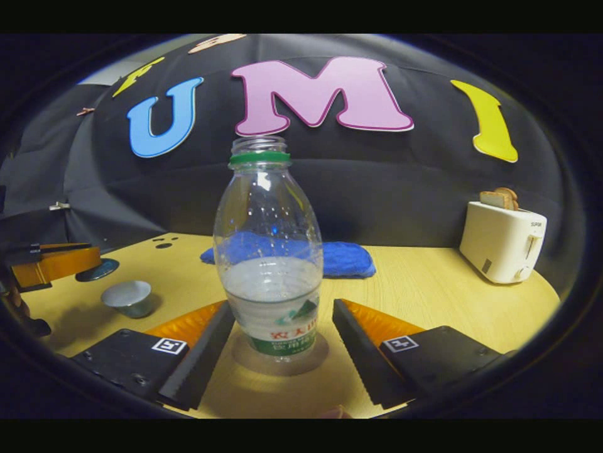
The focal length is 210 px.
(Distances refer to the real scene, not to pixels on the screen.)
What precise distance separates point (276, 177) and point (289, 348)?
0.14 metres

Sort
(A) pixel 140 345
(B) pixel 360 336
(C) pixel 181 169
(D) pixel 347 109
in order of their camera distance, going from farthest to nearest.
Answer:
1. (C) pixel 181 169
2. (D) pixel 347 109
3. (B) pixel 360 336
4. (A) pixel 140 345

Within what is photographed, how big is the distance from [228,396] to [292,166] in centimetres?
51.5

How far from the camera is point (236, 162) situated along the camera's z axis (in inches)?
4.56

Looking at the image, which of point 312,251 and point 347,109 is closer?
point 312,251

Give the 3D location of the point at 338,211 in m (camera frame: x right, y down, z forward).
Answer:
(0.097, -0.047, 0.528)

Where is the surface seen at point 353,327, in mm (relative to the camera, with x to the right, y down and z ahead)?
(33, 65, 105)

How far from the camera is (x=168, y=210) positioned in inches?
23.96

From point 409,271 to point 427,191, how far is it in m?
0.25

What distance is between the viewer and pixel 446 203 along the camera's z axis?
459 millimetres

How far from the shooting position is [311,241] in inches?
5.05

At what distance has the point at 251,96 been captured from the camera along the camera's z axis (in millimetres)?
433

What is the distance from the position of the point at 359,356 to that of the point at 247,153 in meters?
0.14

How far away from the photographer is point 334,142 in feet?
1.50

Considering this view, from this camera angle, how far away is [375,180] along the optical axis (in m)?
0.48

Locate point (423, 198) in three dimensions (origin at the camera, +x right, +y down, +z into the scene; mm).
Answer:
(320, -90, 469)

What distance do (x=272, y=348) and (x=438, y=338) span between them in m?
0.12

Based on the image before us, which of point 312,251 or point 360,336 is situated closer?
point 360,336

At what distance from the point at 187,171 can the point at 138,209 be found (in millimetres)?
282

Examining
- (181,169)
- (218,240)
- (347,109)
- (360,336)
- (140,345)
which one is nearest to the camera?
(140,345)

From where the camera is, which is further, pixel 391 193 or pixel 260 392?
pixel 391 193

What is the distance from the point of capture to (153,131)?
494mm
